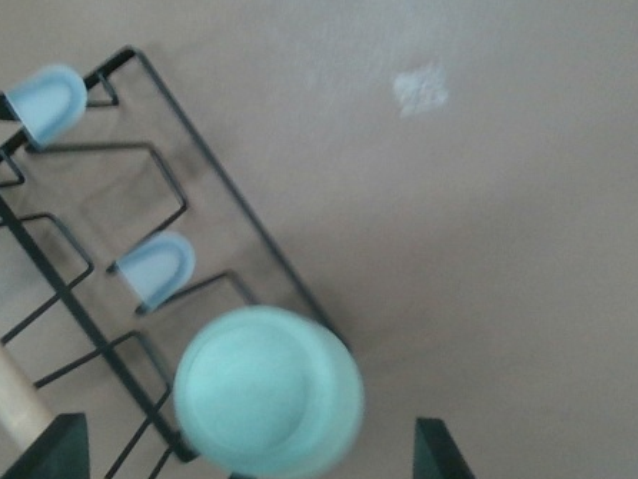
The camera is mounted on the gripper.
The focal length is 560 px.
Camera distance of the green cup at (268, 392)?
Answer: Depth: 0.198 m.
Estimate the true distance between the surface at (366, 436) and the green cup at (268, 392).
Answer: approx 0.176 m
the depth at the surface at (366, 436)?
Answer: 0.352 m from the camera.
Which is farther away in this picture, the surface at (309, 408) or the surface at (193, 90)?
Answer: the surface at (193, 90)
Along the viewing direction, how far away is the surface at (454, 399)?
Answer: Roughly 0.345 m.
Report the depth value at the surface at (82, 195).
Answer: Around 0.336 m.
How far off is the surface at (406, 346) from the surface at (193, 90)?
Answer: 0.201 m or so.
